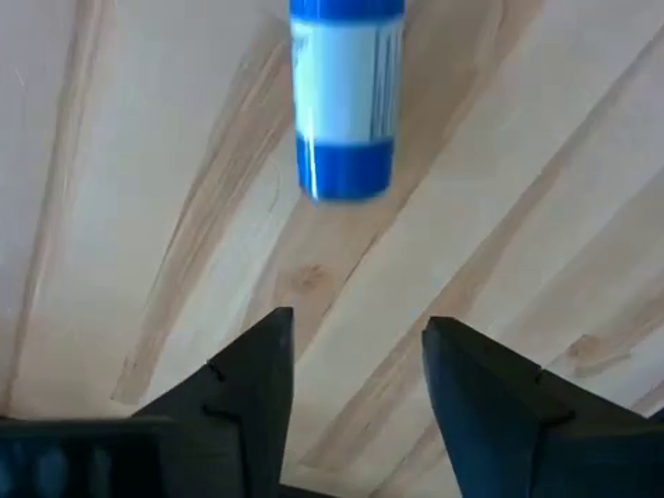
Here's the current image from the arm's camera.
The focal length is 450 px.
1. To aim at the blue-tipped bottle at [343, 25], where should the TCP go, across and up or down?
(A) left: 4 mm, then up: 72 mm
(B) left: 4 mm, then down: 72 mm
(A)
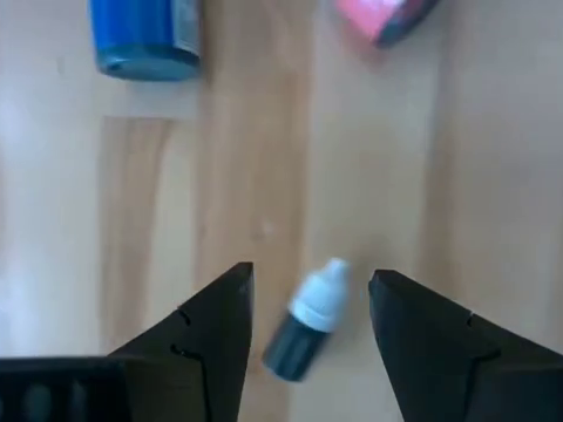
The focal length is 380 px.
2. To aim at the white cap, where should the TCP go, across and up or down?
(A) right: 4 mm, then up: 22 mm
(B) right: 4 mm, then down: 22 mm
(B)
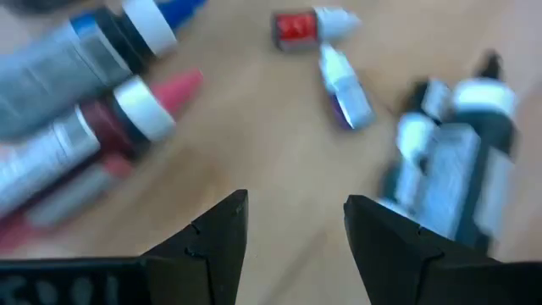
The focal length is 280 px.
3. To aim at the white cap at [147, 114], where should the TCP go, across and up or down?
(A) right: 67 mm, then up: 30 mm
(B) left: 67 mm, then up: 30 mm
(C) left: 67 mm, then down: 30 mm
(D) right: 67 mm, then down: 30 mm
(B)
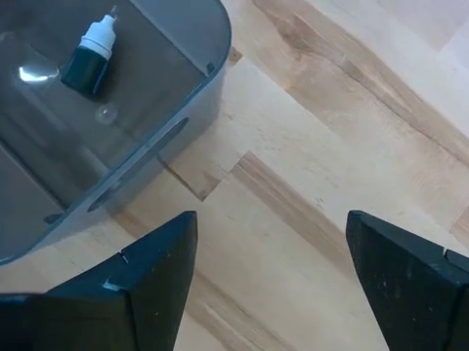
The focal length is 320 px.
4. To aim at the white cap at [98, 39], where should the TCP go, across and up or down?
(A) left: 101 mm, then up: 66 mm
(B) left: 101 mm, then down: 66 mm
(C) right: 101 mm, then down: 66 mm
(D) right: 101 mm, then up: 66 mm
(A)
